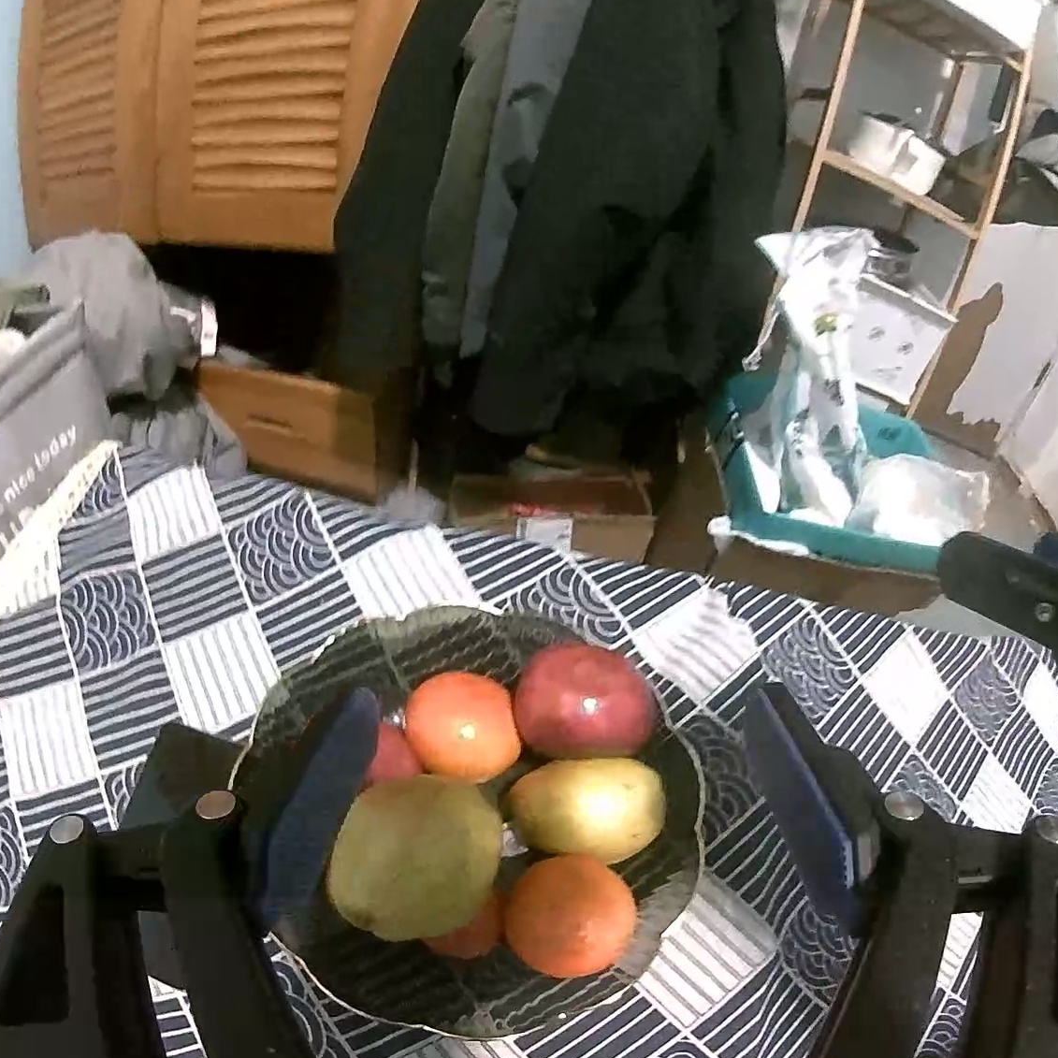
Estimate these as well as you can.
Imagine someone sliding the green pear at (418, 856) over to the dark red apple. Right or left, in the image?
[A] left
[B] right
[B]

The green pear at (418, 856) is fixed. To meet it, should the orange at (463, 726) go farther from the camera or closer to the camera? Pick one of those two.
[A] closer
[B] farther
[A]

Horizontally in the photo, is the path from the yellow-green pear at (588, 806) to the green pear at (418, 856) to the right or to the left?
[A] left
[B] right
[A]

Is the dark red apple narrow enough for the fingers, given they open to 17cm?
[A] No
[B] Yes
[B]

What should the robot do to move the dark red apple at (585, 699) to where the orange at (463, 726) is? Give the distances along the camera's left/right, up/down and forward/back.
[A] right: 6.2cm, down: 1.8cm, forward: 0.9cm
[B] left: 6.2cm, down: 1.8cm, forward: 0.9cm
[B]

